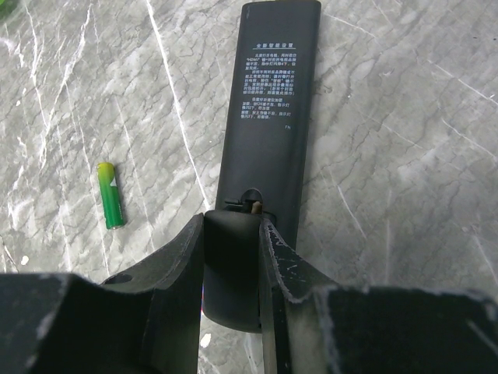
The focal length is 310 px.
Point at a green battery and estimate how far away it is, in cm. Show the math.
Location: (113, 213)
Endpoints: (104, 162), (115, 228)
Apparent span = sqrt((115 - 104)**2 + (228 - 162)**2) = 67 px
Physical span ~ 4.4 cm
Distance from the camera = focal length * physical span / apparent span = 310 * 4.4 / 67 = 20.4 cm
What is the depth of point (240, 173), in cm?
16.3
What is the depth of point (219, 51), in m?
0.200
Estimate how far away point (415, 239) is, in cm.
15.5
